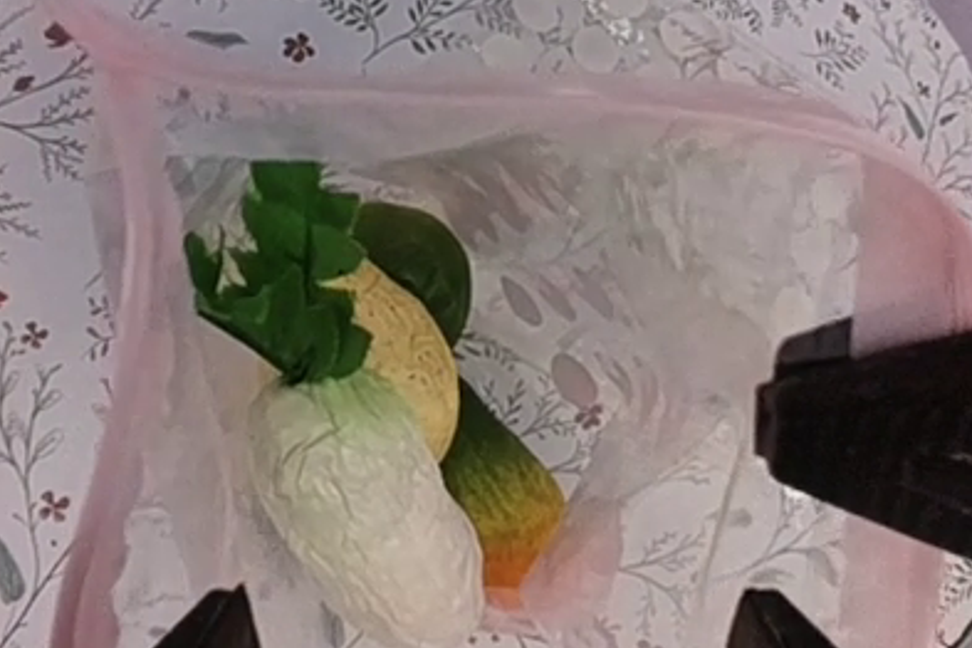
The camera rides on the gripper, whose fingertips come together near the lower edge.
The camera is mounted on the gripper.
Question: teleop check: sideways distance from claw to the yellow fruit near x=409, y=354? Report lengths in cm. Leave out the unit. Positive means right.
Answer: -2.8

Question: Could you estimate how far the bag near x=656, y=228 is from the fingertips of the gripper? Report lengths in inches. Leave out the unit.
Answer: 14.3

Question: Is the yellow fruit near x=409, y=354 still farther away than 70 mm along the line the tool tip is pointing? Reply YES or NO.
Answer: YES.

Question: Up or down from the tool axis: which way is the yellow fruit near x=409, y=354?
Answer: down

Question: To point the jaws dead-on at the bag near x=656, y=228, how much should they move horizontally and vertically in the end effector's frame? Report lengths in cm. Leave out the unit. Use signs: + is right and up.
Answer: 8.6, -11.4

